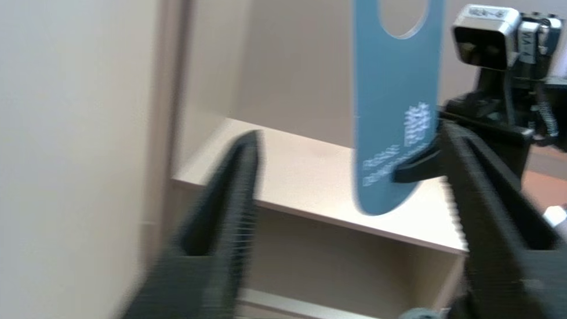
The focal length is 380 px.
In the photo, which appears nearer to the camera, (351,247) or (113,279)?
(113,279)

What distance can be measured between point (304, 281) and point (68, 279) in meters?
0.73

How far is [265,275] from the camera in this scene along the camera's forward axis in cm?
120.1

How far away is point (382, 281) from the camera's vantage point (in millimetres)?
1296

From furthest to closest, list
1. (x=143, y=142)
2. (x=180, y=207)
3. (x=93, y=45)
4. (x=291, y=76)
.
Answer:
(x=291, y=76), (x=180, y=207), (x=143, y=142), (x=93, y=45)

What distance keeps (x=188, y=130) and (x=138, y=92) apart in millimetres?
246

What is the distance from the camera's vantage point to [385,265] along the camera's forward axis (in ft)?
4.42

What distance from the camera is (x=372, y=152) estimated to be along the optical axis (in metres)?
0.24

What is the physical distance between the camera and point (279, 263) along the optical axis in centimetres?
125.7

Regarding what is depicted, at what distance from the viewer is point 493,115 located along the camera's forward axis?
0.31 meters

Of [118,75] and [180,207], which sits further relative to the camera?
[180,207]

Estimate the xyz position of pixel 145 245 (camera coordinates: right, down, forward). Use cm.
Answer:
(-33.3, 20.7, 95.4)

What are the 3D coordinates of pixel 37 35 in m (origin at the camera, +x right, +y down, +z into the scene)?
(-0.279, -0.141, 0.455)

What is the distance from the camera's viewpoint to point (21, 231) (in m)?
0.50

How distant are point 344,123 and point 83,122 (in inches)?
37.39

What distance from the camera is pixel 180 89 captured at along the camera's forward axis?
843 millimetres

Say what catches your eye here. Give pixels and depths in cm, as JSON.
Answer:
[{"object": "sign", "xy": [392, 93], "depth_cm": 23.8}]

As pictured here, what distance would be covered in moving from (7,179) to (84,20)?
0.23m
